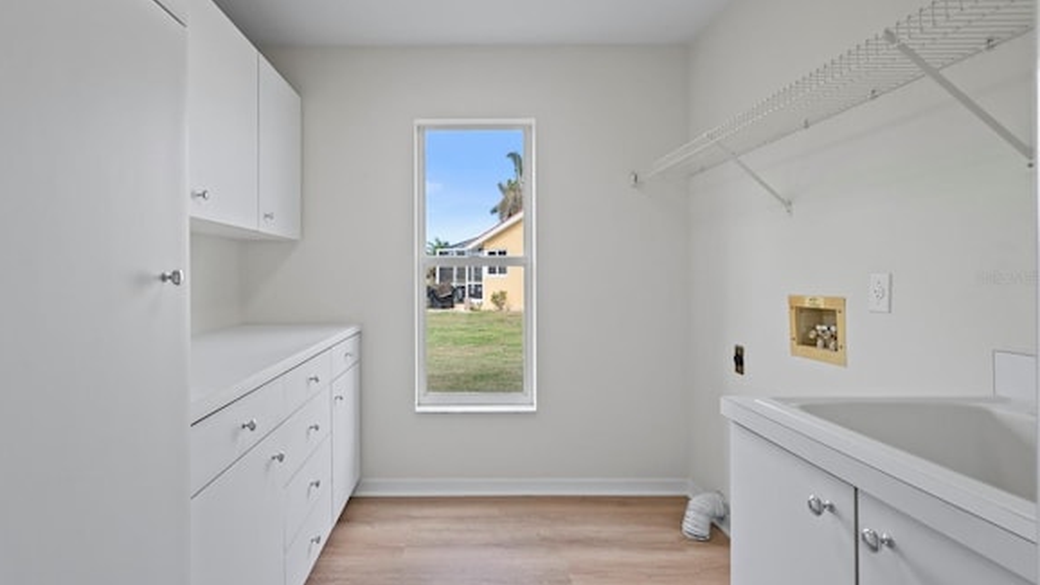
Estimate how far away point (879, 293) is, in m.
1.72
